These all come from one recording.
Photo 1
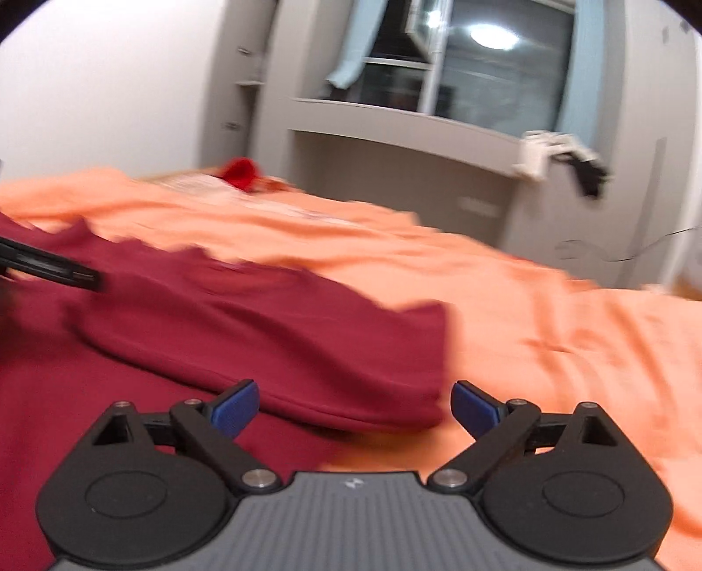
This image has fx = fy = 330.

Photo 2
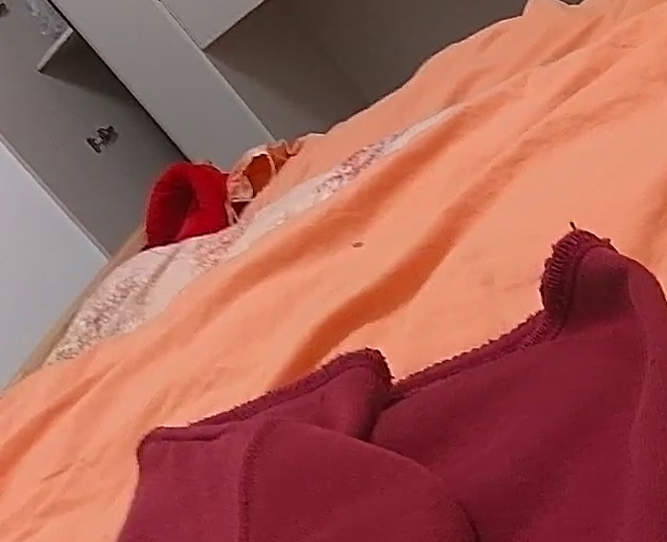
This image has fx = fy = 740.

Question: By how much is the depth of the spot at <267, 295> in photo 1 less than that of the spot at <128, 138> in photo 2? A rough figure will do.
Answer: 2.1 meters.

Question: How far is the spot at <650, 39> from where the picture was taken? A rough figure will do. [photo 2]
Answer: About 0.4 meters.

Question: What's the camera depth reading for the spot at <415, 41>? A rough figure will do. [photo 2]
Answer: About 2.3 meters.

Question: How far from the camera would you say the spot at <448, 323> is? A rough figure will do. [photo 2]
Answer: About 0.3 meters.

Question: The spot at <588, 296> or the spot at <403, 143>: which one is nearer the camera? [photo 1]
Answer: The spot at <588, 296>.

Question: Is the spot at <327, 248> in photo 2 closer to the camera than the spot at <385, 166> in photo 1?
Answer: Yes.

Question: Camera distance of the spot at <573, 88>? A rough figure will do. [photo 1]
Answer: About 1.4 meters.

